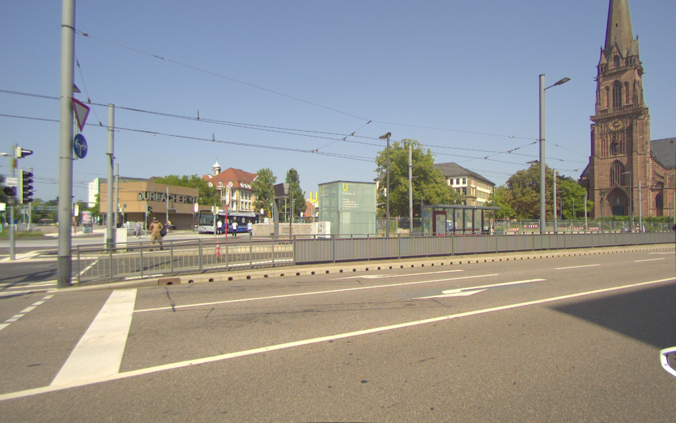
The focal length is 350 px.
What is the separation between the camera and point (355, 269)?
1133cm

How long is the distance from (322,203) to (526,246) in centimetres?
1379

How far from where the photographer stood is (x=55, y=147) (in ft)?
27.1

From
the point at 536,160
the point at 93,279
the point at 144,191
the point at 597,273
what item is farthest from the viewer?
the point at 144,191

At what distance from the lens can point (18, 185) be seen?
14.7m

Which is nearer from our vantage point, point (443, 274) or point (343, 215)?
point (443, 274)

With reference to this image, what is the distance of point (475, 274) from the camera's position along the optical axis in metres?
9.67

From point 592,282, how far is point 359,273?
5715mm

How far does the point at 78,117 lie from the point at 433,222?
24.6 metres

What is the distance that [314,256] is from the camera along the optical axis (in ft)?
37.8

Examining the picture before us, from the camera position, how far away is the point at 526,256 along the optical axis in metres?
15.7

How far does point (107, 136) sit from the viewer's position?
17.5 m

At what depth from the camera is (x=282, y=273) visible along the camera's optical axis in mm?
10239

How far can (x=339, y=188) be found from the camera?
24463mm

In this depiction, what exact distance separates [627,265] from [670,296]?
19.8ft

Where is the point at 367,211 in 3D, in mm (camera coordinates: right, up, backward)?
(2073, 183, -26900)

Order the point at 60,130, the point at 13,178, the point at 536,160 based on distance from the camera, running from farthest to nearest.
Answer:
1. the point at 536,160
2. the point at 13,178
3. the point at 60,130

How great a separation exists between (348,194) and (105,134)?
1469cm

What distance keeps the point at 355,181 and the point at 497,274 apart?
1631 cm

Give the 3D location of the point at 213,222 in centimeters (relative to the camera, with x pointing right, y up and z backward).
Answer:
(-1290, -80, -3526)

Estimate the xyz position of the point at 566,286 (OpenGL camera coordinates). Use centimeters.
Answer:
(497, -152, -762)

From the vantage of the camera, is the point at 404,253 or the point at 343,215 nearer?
the point at 404,253

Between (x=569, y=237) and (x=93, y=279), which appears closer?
(x=93, y=279)
